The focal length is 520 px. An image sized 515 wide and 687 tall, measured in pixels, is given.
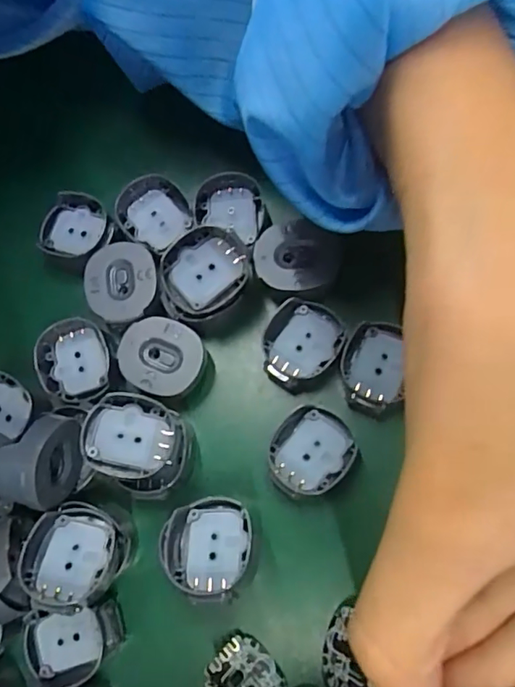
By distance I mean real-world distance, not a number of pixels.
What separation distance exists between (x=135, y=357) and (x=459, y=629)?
118 millimetres

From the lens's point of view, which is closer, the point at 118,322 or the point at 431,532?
the point at 431,532

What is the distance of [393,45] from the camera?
10.3 centimetres

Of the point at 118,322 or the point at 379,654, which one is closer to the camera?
the point at 379,654

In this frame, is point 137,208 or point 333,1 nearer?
point 333,1

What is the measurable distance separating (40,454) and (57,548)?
3.0 centimetres

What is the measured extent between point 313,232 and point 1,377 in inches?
4.62

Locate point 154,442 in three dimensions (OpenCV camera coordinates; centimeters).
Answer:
(-3.2, 3.0, 16.0)

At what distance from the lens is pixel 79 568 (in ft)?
0.494

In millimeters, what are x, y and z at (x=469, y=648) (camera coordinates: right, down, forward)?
(46, 66, 108)

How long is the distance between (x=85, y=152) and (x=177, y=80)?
0.057m

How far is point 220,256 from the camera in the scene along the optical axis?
0.172m

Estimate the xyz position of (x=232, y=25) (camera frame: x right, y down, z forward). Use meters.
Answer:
(-0.007, -0.092, 0.158)

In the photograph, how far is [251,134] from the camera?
124mm

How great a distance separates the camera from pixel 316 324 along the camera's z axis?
175 mm

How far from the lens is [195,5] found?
0.156m

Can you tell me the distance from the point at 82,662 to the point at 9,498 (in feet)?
0.183

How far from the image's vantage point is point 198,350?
169mm

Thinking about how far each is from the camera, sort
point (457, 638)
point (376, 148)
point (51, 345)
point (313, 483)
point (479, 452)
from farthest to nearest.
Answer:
point (51, 345), point (313, 483), point (376, 148), point (457, 638), point (479, 452)

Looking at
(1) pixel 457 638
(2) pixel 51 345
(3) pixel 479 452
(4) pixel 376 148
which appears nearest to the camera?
(3) pixel 479 452

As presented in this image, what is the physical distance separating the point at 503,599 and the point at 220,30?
0.552ft

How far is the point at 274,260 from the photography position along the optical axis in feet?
0.572

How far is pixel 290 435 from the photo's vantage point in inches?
6.52
